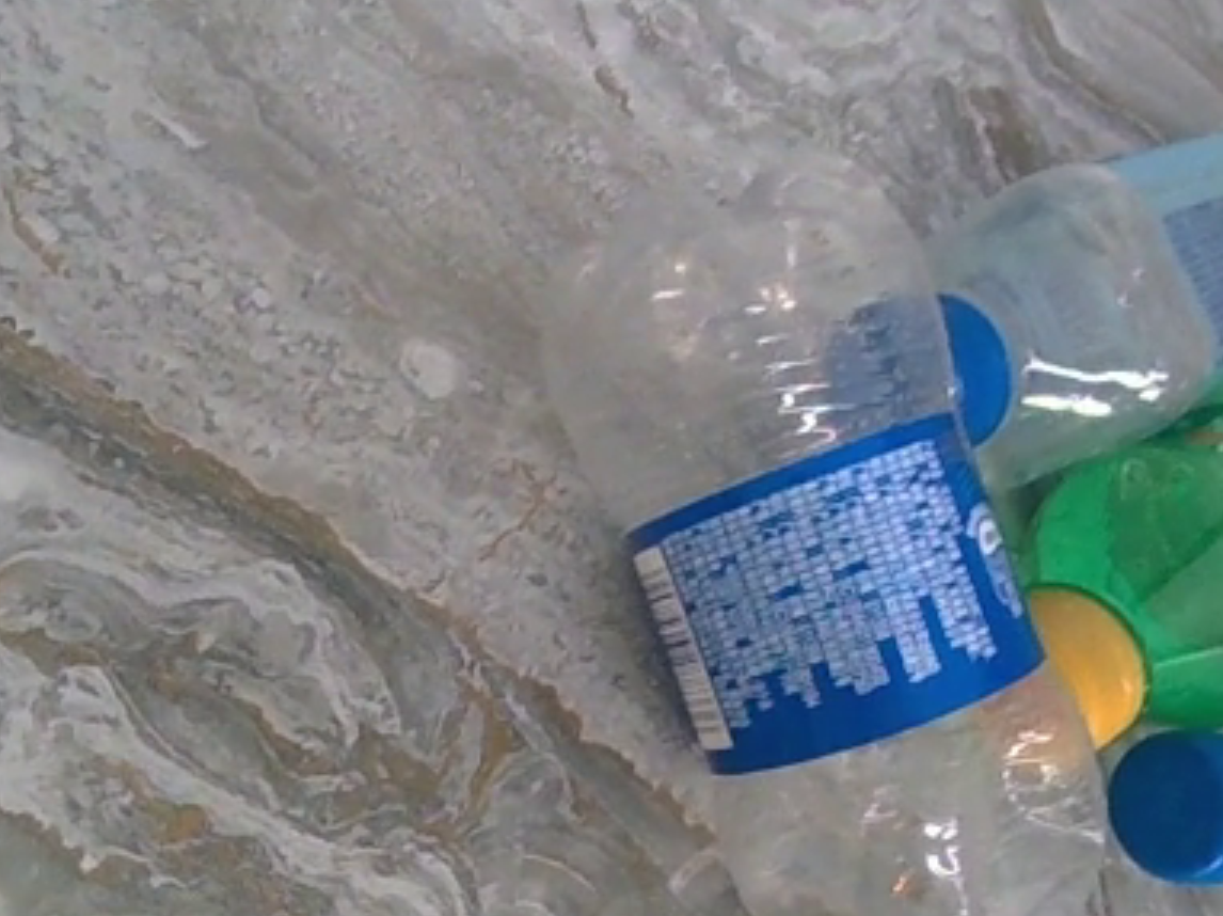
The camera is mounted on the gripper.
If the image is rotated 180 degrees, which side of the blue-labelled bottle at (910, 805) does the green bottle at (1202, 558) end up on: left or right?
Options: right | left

left

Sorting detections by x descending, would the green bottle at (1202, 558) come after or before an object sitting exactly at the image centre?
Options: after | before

before

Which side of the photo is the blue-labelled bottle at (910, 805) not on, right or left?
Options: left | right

left

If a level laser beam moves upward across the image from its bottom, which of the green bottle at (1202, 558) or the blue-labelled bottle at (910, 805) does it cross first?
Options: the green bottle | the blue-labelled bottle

the blue-labelled bottle

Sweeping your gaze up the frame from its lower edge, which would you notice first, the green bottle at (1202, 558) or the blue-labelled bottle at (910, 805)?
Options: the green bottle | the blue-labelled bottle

the blue-labelled bottle

